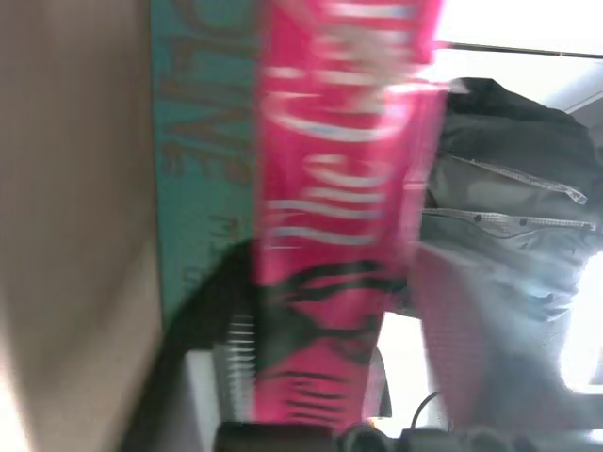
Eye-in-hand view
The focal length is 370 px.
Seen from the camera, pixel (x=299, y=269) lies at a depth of 8.1 cm.
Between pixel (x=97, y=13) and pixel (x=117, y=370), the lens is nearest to pixel (x=97, y=13).
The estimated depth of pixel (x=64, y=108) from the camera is 7.7 cm.
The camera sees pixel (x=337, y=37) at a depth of 6.5 cm.
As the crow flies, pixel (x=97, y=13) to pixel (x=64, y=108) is 2.4 cm.
